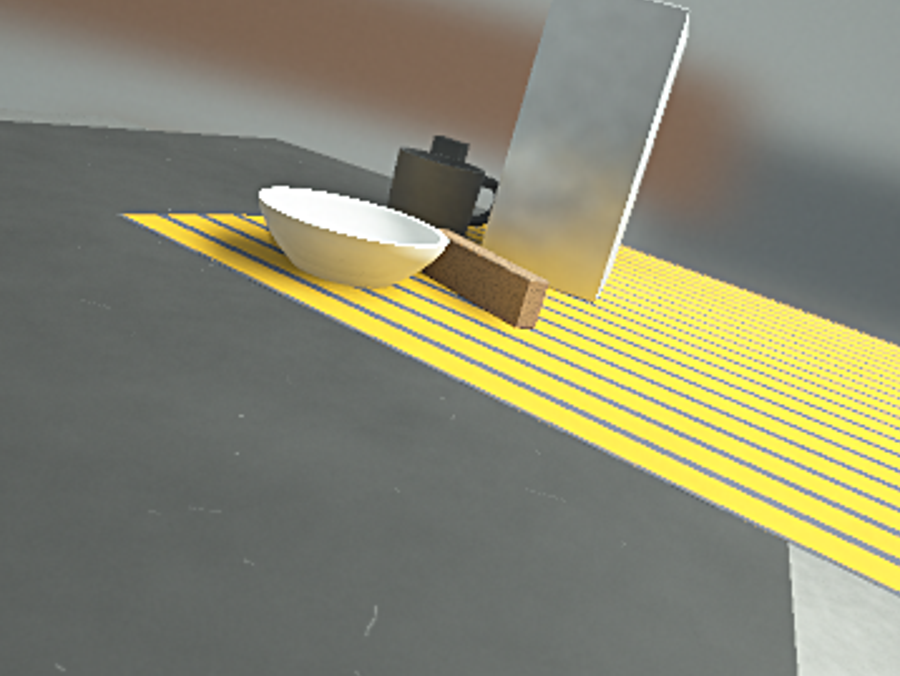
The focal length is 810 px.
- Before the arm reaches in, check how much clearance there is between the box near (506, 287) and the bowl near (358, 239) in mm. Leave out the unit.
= 9
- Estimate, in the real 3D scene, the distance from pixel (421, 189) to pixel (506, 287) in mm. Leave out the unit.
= 194
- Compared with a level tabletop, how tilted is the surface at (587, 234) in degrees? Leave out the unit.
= 90
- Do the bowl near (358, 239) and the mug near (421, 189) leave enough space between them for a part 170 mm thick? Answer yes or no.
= no
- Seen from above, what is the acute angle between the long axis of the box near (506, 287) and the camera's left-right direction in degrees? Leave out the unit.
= 51
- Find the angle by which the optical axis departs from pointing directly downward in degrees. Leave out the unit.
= 73
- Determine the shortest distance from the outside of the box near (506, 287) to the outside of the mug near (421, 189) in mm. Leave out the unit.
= 108
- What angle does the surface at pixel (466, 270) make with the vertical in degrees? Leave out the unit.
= 0
